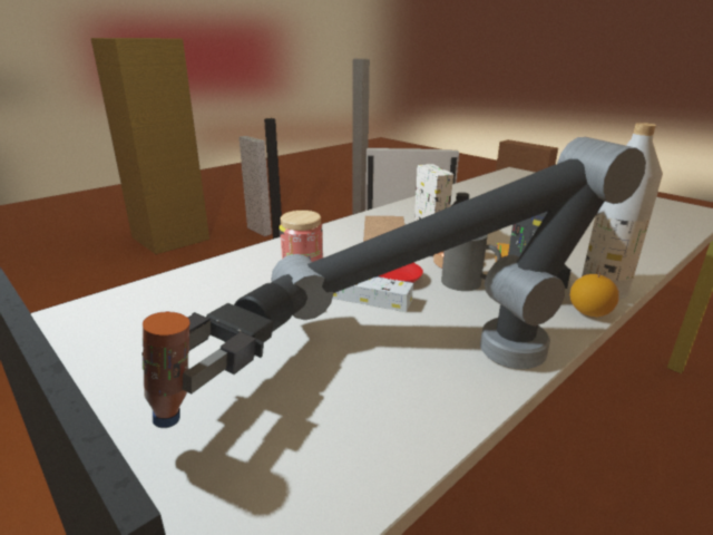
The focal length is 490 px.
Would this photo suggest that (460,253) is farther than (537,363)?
Yes

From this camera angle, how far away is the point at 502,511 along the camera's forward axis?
4.900ft

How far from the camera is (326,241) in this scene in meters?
1.157

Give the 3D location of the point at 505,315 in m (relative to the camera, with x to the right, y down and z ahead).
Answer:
(0.219, 0.071, 0.714)

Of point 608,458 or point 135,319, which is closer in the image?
point 135,319

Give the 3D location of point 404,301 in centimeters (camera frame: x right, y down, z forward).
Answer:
(8.5, 6.0, 85.2)

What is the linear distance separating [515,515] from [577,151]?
1.236m

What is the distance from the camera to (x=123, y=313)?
851mm

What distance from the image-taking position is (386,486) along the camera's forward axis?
528 mm

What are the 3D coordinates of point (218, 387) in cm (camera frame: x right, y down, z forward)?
(-19.1, 16.7, 67.5)

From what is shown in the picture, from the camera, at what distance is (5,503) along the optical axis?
4.946 feet

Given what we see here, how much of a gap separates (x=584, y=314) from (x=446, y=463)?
17.58 inches

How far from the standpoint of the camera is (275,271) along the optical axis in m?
0.765

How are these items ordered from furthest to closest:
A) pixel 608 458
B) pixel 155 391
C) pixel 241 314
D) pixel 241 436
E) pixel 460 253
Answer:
pixel 608 458 → pixel 460 253 → pixel 241 314 → pixel 241 436 → pixel 155 391

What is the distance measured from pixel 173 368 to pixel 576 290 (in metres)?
0.664

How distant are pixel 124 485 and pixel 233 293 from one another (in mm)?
654

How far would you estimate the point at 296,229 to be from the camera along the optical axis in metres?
0.902

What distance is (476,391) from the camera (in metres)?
0.670

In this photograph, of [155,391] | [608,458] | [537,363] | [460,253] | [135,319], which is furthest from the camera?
[608,458]

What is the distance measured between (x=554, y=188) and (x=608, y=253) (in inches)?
11.74

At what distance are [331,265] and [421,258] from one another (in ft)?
0.440

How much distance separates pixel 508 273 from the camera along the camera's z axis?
695 mm
